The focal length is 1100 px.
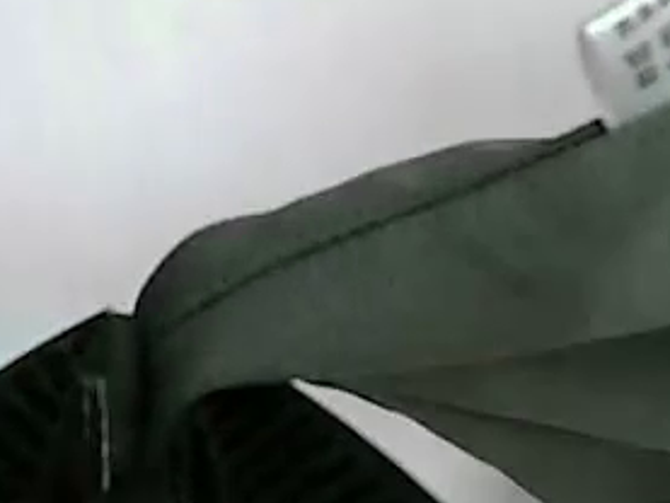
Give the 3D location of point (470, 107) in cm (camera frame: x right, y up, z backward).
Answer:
(4.4, 4.7, -36.9)

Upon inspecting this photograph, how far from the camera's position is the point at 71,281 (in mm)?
377

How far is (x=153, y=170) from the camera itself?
38.2 cm

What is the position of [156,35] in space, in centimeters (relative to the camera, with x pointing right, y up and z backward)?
(-6.5, 7.9, -39.4)

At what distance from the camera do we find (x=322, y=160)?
1.224 feet

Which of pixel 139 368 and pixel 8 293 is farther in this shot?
pixel 8 293

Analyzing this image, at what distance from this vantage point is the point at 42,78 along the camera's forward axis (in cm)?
39.8

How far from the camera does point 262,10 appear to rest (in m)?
0.389

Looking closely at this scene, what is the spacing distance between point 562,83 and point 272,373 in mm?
260

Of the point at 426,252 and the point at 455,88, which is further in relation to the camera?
the point at 455,88

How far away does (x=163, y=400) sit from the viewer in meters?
0.126

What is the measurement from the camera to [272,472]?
0.108 m

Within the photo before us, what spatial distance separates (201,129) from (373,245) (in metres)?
0.259

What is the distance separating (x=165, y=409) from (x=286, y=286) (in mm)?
20

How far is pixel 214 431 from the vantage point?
11.6 cm

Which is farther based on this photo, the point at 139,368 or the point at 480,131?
the point at 480,131

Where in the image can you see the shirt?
[591, 272]
